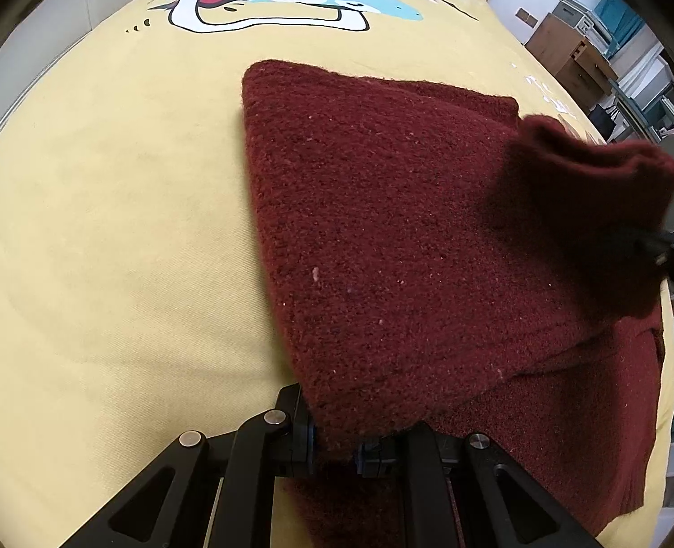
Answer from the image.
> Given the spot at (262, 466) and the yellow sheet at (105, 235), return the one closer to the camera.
spot at (262, 466)
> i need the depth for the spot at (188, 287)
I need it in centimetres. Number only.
10.0
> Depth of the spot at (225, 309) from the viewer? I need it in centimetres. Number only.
10.1
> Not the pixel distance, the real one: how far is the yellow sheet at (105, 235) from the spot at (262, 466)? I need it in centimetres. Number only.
12.4
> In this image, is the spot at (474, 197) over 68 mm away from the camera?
Yes.
